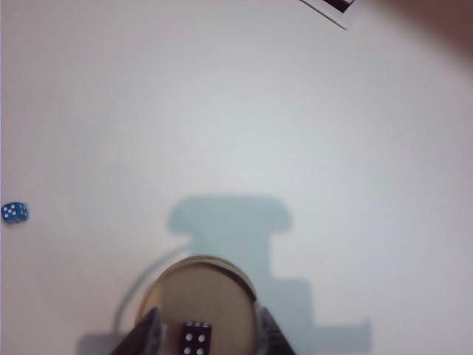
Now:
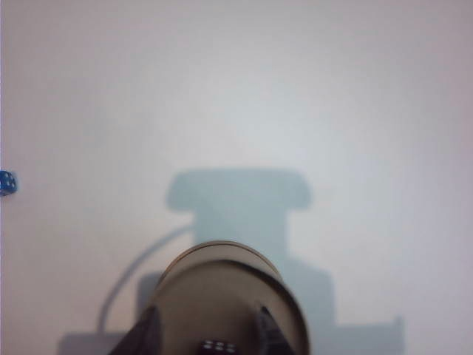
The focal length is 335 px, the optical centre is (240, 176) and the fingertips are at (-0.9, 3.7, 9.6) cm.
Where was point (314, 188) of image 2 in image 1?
[293, 213]
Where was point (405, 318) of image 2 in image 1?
[373, 320]
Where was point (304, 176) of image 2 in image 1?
[284, 202]
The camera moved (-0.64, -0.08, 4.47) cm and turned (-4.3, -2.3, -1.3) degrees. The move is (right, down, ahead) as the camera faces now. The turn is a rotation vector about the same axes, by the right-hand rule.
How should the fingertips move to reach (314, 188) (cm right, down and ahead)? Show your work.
Same point in image 1: (293, 213)
Lens distortion: small
With the camera's turn undone = (293, 213) rotated by (4.3, 2.3, 1.3) degrees = (306, 189)
Parallax in x = 306 − 314 = -8 px, too small to triangulate
Depth ≈ 21.3 cm
Right of the camera = (x − centre x) × depth / focal length = (314 − 240) × 21.3 / 335 = 4.7 cm
Down from the camera = (y − centre y) × depth / focal length = (188 − 176) × 21.3 / 335 = 0.8 cm
From the fingertips = (right, down, depth) − fingertips = (4.7, 0.8, 21.3) − (-0.9, 3.7, 9.6) = (5.6, -2.9, 11.7) cm
Is that point where the fingertips would close? no
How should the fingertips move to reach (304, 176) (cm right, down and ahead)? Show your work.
Same point in image 1: (284, 202)
Lens distortion: small
With the camera's turn undone = (284, 202) rotated by (4.3, 2.3, 1.3) degrees = (297, 178)
Parallax in x = 297 − 304 = -7 px, too small to triangulate
Depth ≈ 21.4 cm
Right of the camera = (x − centre x) × depth / focal length = (304 − 240) × 21.4 / 335 = 4.1 cm
Down from the camera = (y − centre y) × depth / focal length = (176 − 176) × 21.4 / 335 = 0.0 cm
From the fingertips = (right, down, depth) − fingertips = (4.1, 0.0, 21.4) − (-0.9, 3.7, 9.6) = (5.0, -3.7, 11.8) cm
Is that point where the fingertips would close? no
